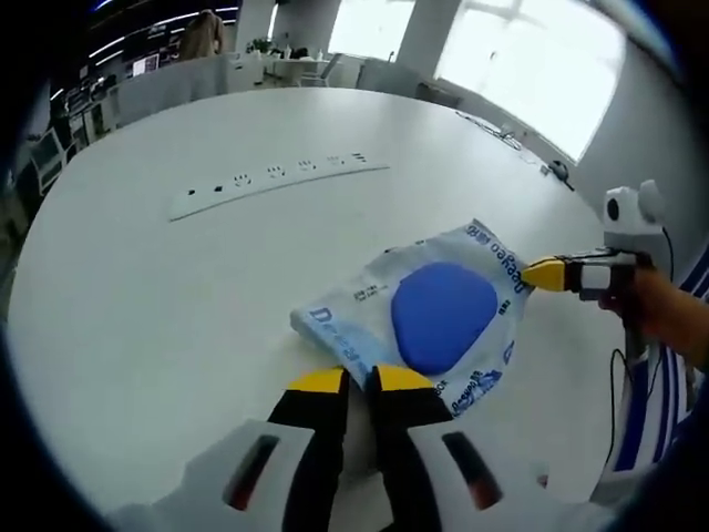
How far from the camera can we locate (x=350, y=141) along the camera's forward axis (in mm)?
355

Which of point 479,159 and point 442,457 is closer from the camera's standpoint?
point 442,457

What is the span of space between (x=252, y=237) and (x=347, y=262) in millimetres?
85

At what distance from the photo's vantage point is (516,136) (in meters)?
1.57

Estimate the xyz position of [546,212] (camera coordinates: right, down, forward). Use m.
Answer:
(0.458, -0.128, 0.430)

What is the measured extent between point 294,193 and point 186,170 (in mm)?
166

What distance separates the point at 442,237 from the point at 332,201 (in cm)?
11.8

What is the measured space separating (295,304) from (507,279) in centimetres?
19.7

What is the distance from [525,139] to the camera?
3.729 feet

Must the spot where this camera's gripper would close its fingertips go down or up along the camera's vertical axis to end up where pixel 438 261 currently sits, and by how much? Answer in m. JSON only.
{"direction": "up", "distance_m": 0.053}

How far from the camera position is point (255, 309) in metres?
0.15

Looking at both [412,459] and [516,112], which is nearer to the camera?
[412,459]

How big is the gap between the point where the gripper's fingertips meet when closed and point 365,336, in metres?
0.01

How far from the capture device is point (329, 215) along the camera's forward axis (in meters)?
0.22

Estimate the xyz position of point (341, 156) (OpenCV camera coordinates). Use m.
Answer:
(-0.027, -0.154, 0.310)

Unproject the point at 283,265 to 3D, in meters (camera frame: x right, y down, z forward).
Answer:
(-0.061, 0.001, 0.176)

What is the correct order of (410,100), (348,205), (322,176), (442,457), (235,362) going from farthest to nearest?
(410,100), (322,176), (348,205), (235,362), (442,457)

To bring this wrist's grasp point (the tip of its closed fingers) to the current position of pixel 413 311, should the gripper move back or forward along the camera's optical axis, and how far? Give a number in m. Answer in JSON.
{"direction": "forward", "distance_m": 0.023}

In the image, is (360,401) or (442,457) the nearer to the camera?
(442,457)

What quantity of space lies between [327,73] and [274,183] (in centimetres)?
263.0

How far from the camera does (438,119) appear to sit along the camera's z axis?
2.317ft

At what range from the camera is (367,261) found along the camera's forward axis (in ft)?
0.65

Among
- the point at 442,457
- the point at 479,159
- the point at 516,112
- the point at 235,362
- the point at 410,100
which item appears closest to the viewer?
the point at 442,457

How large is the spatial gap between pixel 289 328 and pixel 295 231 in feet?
0.30

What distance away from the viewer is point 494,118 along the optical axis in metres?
1.65

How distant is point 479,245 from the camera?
0.21 m

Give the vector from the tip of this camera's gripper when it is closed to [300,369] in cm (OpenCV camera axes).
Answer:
(-3.5, 1.5, 0.7)
